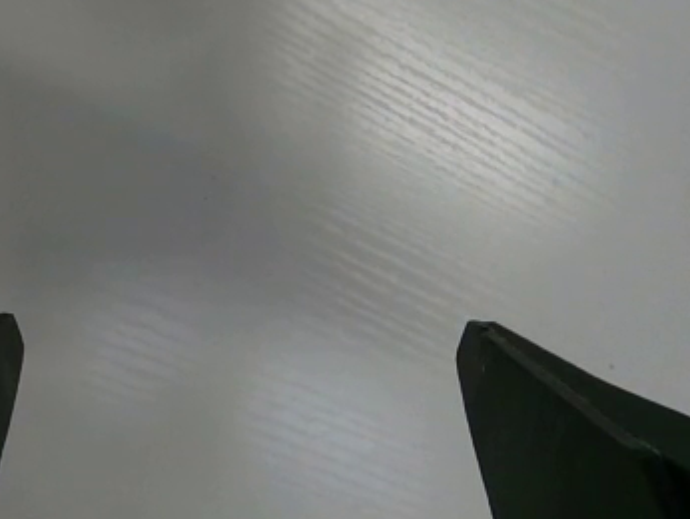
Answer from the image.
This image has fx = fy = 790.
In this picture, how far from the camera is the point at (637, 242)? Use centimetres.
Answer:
~27.0 cm
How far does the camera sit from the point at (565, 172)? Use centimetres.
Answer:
~25.9 cm
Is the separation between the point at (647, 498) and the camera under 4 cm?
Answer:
No
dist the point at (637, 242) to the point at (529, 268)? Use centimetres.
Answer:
~3.6 cm
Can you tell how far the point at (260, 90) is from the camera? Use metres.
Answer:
~0.238 m
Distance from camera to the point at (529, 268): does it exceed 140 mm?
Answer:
Yes
